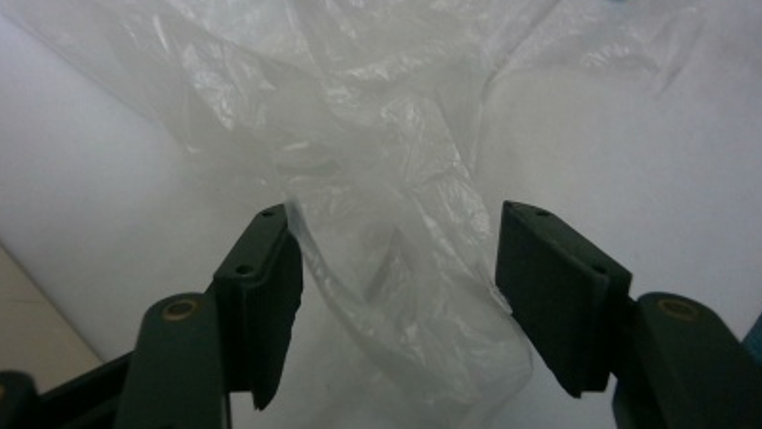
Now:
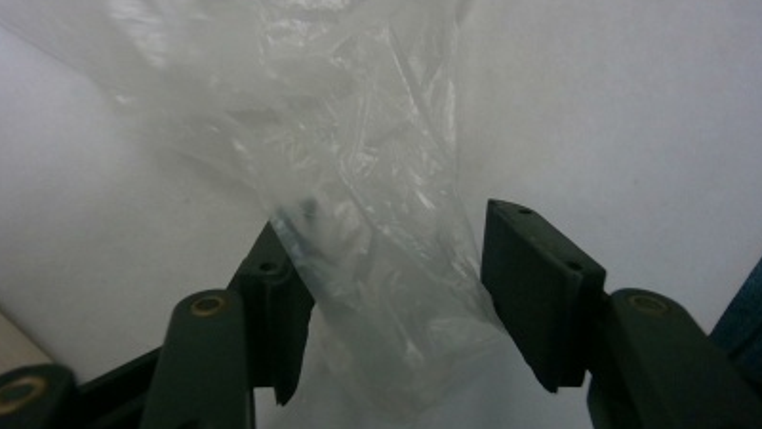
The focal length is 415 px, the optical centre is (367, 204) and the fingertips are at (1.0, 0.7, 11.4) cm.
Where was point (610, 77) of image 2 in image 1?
[614, 161]
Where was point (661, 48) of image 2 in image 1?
[659, 139]
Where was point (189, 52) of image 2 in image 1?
[255, 114]
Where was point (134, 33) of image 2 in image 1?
[211, 99]
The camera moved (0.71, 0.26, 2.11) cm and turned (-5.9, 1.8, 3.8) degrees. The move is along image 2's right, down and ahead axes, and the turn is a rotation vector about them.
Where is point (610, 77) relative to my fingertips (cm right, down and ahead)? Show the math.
In image 1: (614, 161)
Lens distortion: small
Without the rotation = (614, 161) rotated by (5.9, -1.8, -3.8) degrees = (596, 102)
Shift in y = 102 - 77 = 25 px
Pixels from centre = 102 - 204 = -102 px
Depth = (focal length · move down - pixels from centre · move ahead) / shift = (415 · 0.26 - (-102) · 2.11) / 25 = (107.9 - (-215.22)) / 25 = 323.12 / 25 = 12.9 cm
Right of the camera = (x - centre x) · depth / focal length = (610 - 367) · 12.9 / 415 = 7.6 cm
Down from the camera = (y - centre y) · depth / focal length = (77 - 204) · 12.9 / 415 = -3.9 cm
From the fingertips = (right, down, depth) - fingertips = (7.6, -3.9, 12.9) - (1.0, 0.7, 11.4) = (6.6, -4.6, 1.5) cm
Would closing now pinch that exact spot? no
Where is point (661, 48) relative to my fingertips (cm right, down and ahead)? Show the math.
In image 1: (659, 139)
Lens distortion: small
Without the rotation = (659, 139) rotated by (5.9, -1.8, -3.8) degrees = (640, 77)
Shift in y = 77 - 48 = 29 px
Pixels from centre = 77 - 204 = -127 px
Depth = (focal length · move down - pixels from centre · move ahead) / shift = (415 · 0.26 - (-127) · 2.11) / 29 = (107.9 - (-267.97)) / 29 = 375.87 / 29 = 13.0 cm
Right of the camera = (x - centre x) · depth / focal length = (661 - 367) · 13.0 / 415 = 9.2 cm
Down from the camera = (y - centre y) · depth / focal length = (48 - 204) · 13.0 / 415 = -4.9 cm
From the fingertips = (right, down, depth) - fingertips = (9.2, -4.9, 13.0) - (1.0, 0.7, 11.4) = (8.2, -5.6, 1.6) cm
Would closing now pinch that exact spot? no
